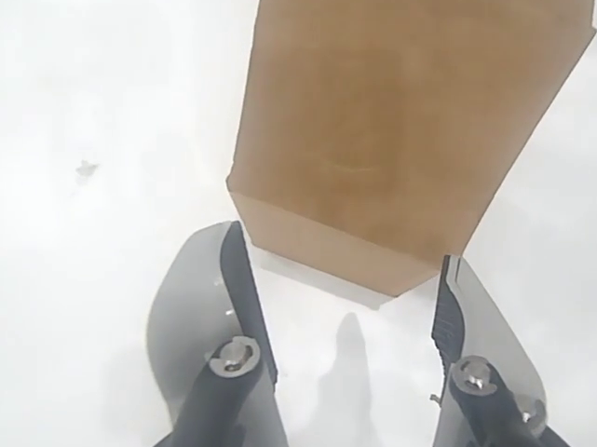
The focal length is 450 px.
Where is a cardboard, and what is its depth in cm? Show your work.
Position in the image: (414, 44)
Edge pixels: (255, 37), (522, 148)
Apparent span = sqrt((522 - 255)^2 + (148 - 37)^2) = 289 px
Real span: about 7.2 cm
Distance = focal length * real span / apparent span = 450 * 7.2 / 289 = 11.2 cm
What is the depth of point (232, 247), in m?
0.106
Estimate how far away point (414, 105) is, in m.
0.110
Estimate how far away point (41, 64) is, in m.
0.221
